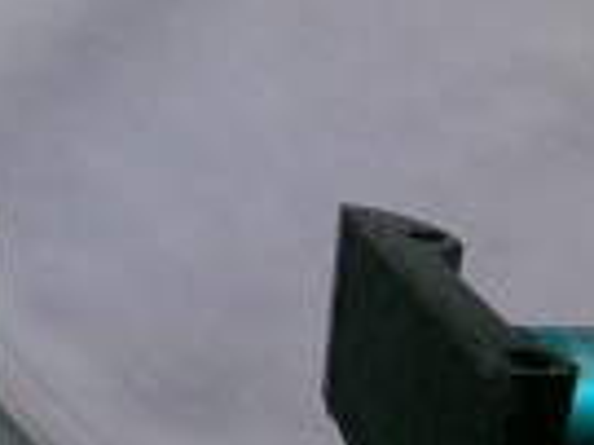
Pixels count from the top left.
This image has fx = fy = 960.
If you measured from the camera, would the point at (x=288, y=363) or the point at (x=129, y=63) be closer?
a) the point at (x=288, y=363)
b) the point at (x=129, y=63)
a)
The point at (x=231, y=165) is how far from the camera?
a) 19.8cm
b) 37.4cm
a)
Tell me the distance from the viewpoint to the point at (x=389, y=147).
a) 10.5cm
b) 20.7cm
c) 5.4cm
b)
